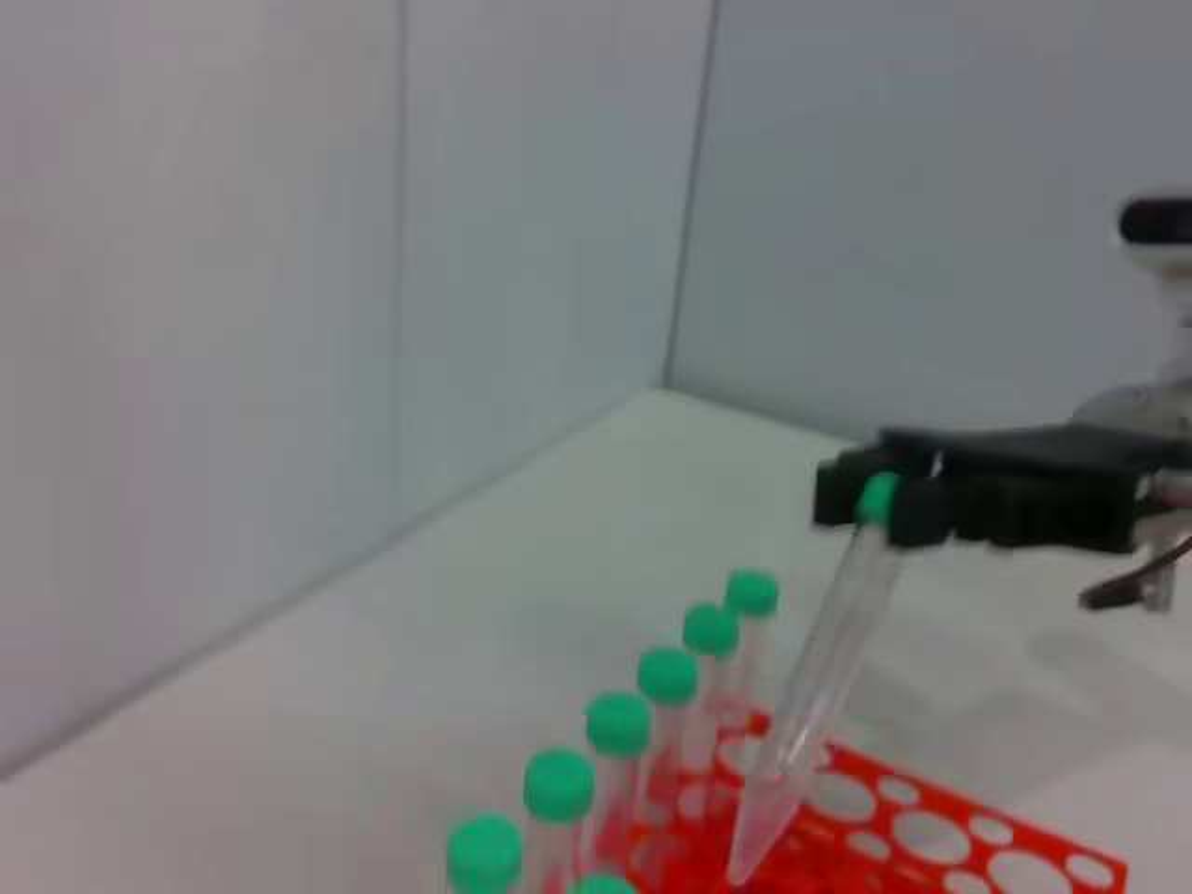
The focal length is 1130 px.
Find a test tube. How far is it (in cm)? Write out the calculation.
Location: (561, 777)
Edges: (528, 820), (582, 822)
Size in the image = sqrt((582 - 528)^2 + (822 - 820)^2) = 54 px
Real size: about 1.6 cm
Depth = focal length * real size / size in the image = 1130 * 1.6 / 54 = 33.5 cm
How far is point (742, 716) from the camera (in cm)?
46.6
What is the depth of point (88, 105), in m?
0.401
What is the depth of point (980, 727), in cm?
58.0
